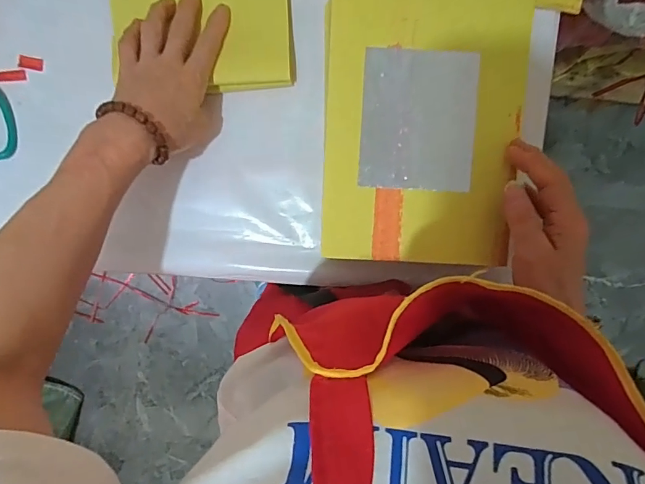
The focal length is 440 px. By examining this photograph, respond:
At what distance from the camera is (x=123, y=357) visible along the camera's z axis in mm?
1360

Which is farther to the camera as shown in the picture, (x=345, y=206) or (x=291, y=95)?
(x=291, y=95)

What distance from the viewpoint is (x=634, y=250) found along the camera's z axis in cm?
131.7

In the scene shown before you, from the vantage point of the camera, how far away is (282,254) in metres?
0.43

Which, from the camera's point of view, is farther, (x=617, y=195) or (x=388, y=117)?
(x=617, y=195)

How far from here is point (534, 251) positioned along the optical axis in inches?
12.80

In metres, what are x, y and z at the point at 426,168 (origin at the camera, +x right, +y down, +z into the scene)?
(0.083, -0.057, 0.362)

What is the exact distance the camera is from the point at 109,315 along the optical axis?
136.9 centimetres

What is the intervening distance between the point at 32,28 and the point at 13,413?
1.179 feet

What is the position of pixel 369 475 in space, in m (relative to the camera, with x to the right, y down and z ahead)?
(0.017, 0.087, 0.155)

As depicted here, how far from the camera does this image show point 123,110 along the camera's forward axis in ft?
1.12

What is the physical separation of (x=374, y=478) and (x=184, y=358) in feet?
4.24

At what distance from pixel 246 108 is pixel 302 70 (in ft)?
0.20

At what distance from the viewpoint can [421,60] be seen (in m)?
0.36

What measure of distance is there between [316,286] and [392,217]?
0.11 m

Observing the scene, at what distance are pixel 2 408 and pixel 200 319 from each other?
110.7 centimetres

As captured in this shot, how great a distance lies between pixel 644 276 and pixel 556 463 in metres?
1.45

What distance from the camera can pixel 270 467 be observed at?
160mm

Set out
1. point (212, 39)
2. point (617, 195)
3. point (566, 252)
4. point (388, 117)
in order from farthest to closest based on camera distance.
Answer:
point (617, 195) > point (212, 39) > point (388, 117) > point (566, 252)

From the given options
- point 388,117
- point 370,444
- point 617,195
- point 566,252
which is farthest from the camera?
point 617,195

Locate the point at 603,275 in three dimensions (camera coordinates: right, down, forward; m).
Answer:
(0.883, 0.108, 1.376)

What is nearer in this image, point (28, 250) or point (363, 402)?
point (363, 402)

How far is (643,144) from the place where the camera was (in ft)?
4.29
